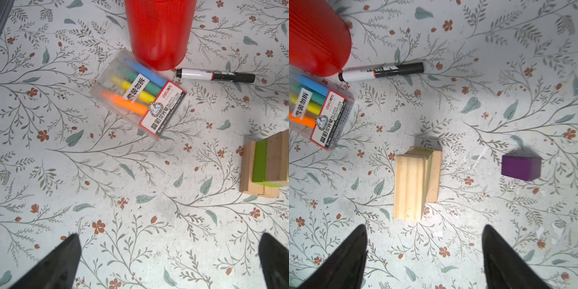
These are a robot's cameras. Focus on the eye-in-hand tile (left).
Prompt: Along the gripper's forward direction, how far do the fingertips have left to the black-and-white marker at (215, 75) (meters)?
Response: Estimated 0.278 m.

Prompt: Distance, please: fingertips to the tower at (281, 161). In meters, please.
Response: That's about 0.187 m.

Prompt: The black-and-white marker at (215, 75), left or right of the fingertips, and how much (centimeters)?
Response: About 8.7 cm to the right, I think.

